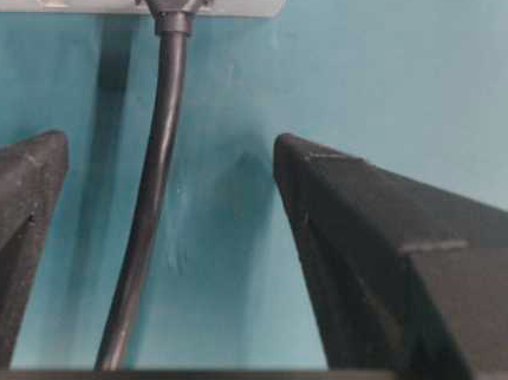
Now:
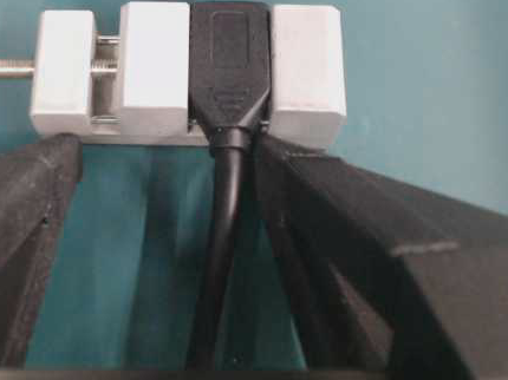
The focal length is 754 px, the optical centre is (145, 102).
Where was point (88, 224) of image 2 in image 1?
[43, 91]
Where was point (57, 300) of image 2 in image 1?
hidden
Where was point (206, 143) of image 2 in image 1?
[151, 16]
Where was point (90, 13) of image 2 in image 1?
out of view
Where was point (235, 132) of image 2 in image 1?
[179, 17]
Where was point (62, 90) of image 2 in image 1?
out of view
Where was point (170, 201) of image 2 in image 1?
[120, 67]
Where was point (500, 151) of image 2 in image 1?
[434, 17]
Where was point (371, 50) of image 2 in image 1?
out of view
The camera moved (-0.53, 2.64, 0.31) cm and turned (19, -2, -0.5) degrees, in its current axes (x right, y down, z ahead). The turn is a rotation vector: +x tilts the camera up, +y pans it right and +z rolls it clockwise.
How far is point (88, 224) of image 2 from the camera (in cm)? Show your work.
Same point in image 1: (43, 91)
Lens distortion: small
Without the rotation = (43, 91) rotated by (-19, 2, 0.5) degrees = (64, 348)
Disparity in y = 348 − 224 = 124 px
Pixels from centre = 348 − 102 = 246 px
Depth = (focal length × move down − pixels from centre × move ahead) / disparity = (754 × 2.64 − 246 × 0.31) / 124 = (1990.56 − 76.26) / 124 = 1914.3 / 124 = 15.4 cm
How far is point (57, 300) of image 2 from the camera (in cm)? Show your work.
Same point in image 1: hidden, so can't triangulate
Estimated depth ≈ 15.0 cm
